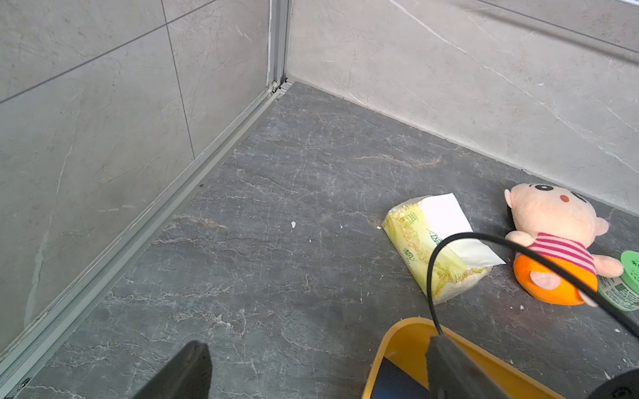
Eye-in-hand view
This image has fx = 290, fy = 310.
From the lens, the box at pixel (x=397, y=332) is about twenty-nine centimetres away.
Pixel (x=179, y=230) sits thirty-nine centimetres from the camera.
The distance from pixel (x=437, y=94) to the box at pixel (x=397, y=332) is forty-six centimetres.
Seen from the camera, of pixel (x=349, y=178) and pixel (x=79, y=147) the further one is pixel (x=349, y=178).
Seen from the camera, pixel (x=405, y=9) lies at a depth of fifty-one centimetres.
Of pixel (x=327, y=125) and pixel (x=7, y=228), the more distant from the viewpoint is pixel (x=327, y=125).
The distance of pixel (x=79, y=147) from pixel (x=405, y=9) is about fifty-three centimetres.
